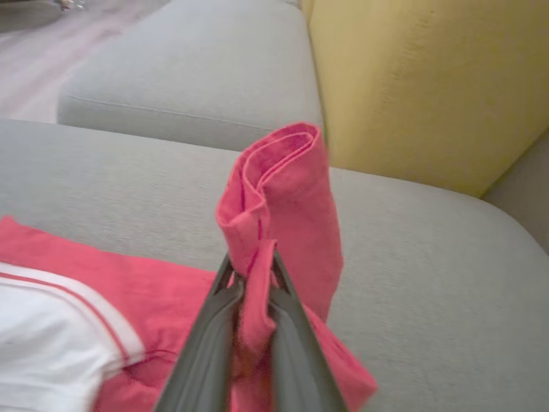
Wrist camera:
Query: Checking: how far is the point at [537, 250] from the point at [79, 226]? Use meters. Round it. Use a full sentence.
Result: The segment joining the point at [537, 250] and the point at [79, 226] has a length of 0.58 m.
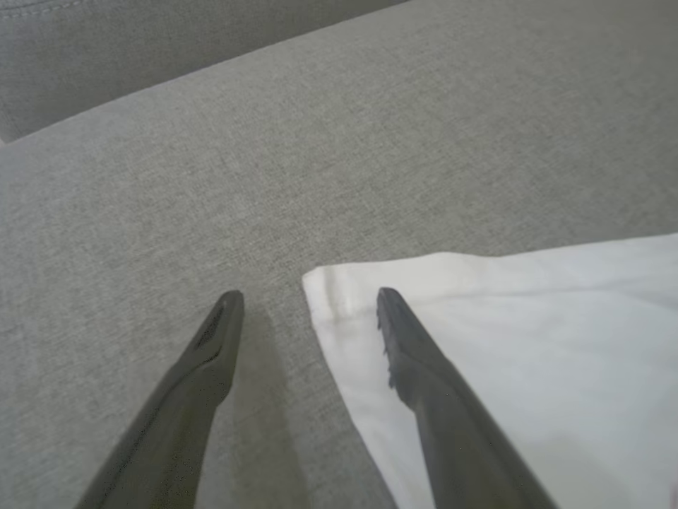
Query: Checking: how far is the point at [121, 391] from the point at [347, 350]? Use meters. Round it. Use a full sentence.
Result: The segment joining the point at [121, 391] and the point at [347, 350] has a length of 0.07 m.
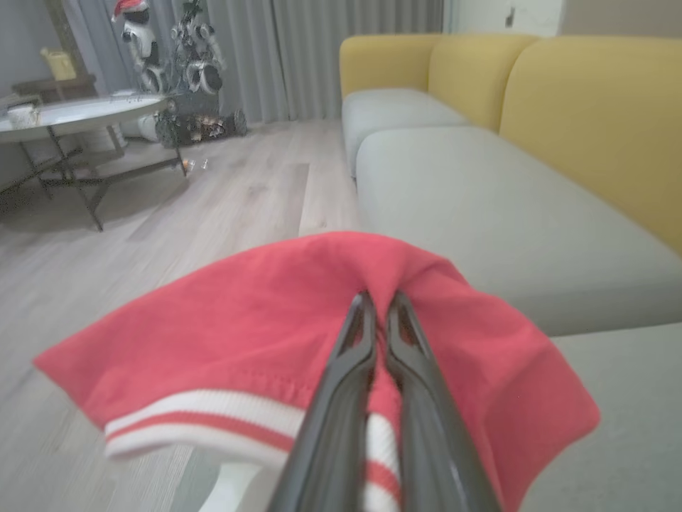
Query: Checking: how far is the point at [175, 69] from the point at [0, 262]? Use meters. Round it. Use a full sentence.
Result: The segment joining the point at [175, 69] and the point at [0, 262] has a length of 2.09 m.
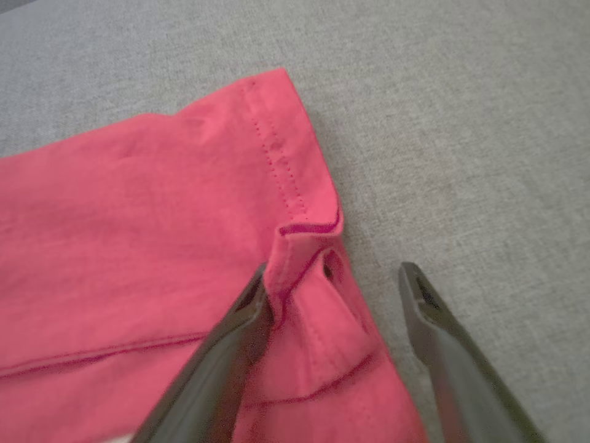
Query: Checking: how far is the point at [223, 340] from the point at [14, 166]? Use meters. Round it. Use a full sentence.
Result: The segment joining the point at [223, 340] and the point at [14, 166] has a length of 0.12 m.
